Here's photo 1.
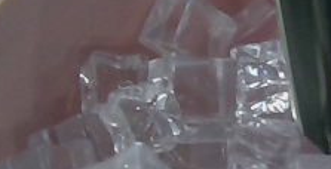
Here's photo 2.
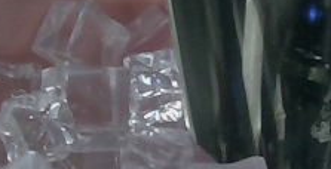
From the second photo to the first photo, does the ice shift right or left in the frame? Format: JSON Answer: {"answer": "right"}
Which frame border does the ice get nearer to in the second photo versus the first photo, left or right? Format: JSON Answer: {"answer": "left"}
